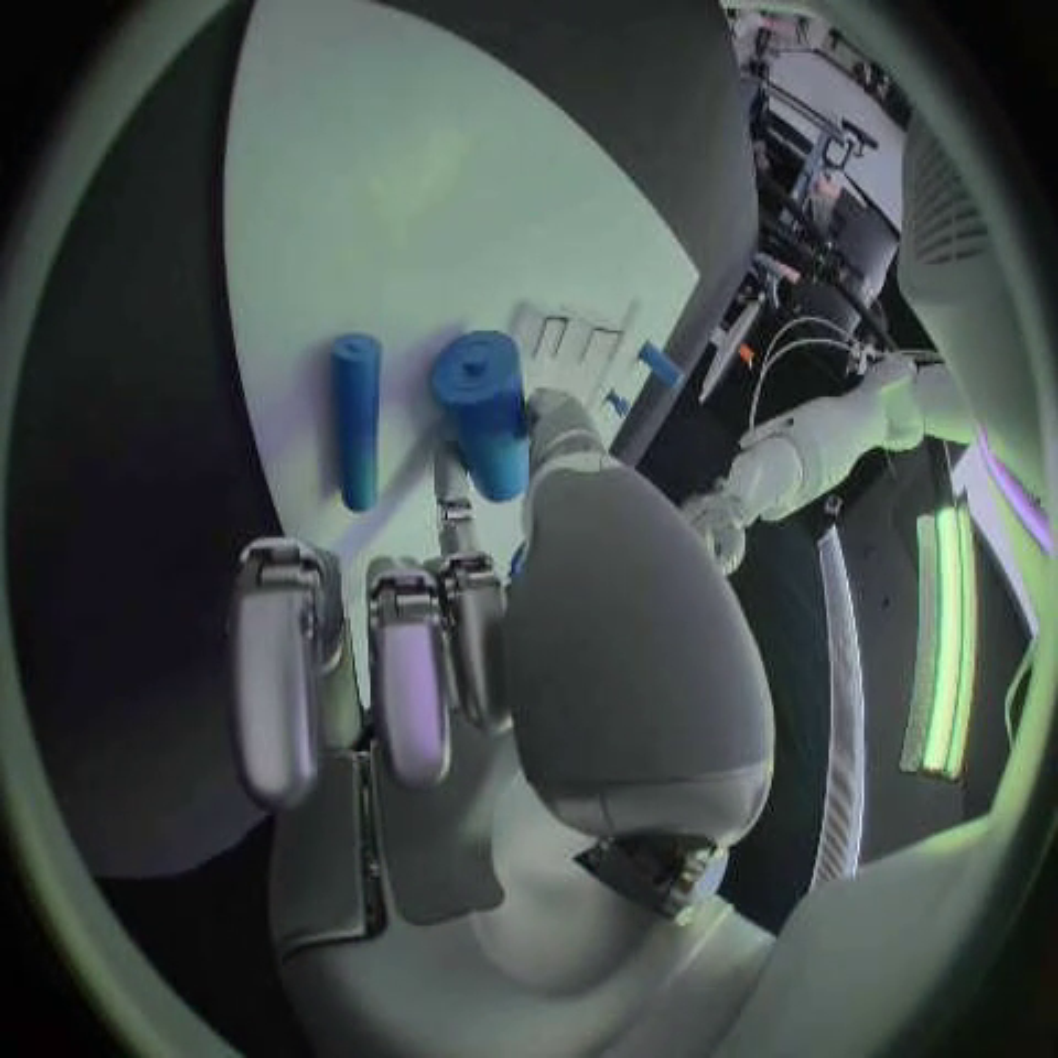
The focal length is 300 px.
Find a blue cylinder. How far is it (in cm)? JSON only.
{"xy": [353, 358], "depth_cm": 6.6}
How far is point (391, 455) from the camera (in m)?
0.116
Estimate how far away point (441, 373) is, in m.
0.102
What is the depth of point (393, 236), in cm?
6.4
